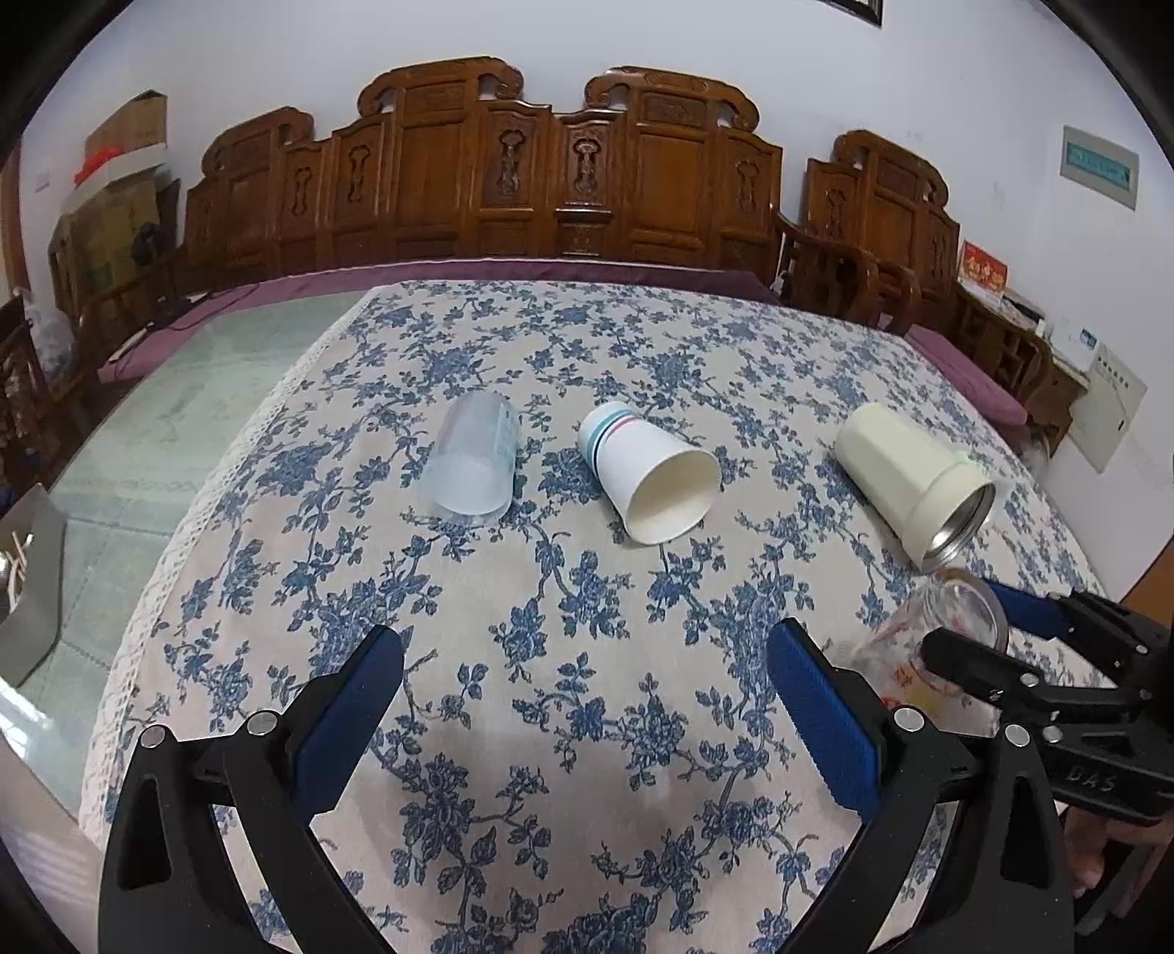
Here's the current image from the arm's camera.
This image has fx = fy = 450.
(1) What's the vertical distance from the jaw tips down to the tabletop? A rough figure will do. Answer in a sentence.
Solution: The drop is 10cm.
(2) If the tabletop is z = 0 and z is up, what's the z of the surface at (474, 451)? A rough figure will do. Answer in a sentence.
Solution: It's 4cm up.
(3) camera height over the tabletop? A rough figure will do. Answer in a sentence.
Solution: The camera is at 22cm.
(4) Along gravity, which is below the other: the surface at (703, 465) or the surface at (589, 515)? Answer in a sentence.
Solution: The surface at (589, 515) is lower.
